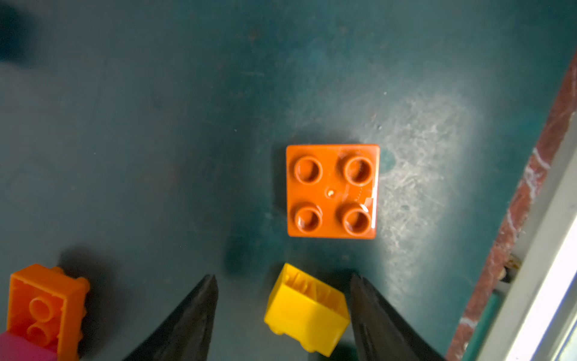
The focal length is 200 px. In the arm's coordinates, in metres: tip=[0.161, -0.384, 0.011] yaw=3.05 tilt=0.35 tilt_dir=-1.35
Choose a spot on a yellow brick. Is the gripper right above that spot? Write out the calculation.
Yellow brick: pixel (307, 312)
Where the gripper would land: (285, 289)
Gap right in the picture ~ 0.011 m
Gap up in the picture ~ 0.002 m
Picture right, in the arm's axes = (cos(yaw), sin(yaw)) = (cos(3.05), sin(3.05)) = (-0.996, 0.091)
Picture up, in the arm's axes = (-sin(yaw), cos(yaw)) = (-0.091, -0.996)
Move = gap right * picture right + gap up * picture up = 0.011 * (-0.996, 0.091) + 0.002 * (-0.091, -0.996) = (-0.011, -0.001) m
Target = tip + move = (0.161, -0.384) + (-0.011, -0.001) = (0.150, -0.385) m
Distance to move = sqrt((-0.011)**2 + (-0.001)**2) = 0.011 m
Lined up (within 0.02 m)? 0.011 < 0.02, so yes
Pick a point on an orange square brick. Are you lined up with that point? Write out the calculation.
Orange square brick: pixel (332, 191)
Where the gripper would land: (285, 289)
Gap right in the picture ~ 0.019 m
Gap up in the picture ~ 0.048 m
Picture right, in the arm's axes = (cos(yaw), sin(yaw)) = (cos(3.05), sin(3.05)) = (-0.996, 0.091)
Picture up, in the arm's axes = (-sin(yaw), cos(yaw)) = (-0.091, -0.996)
Move = gap right * picture right + gap up * picture up = 0.019 * (-0.996, 0.091) + 0.048 * (-0.091, -0.996) = (-0.023, -0.046) m
Target = tip + move = (0.161, -0.384) + (-0.023, -0.046) = (0.138, -0.430) m
Distance to move = sqrt((-0.023)**2 + (-0.046)**2) = 0.051 m
Lined up (within 0.02 m)? 0.051 >= 0.02, so no
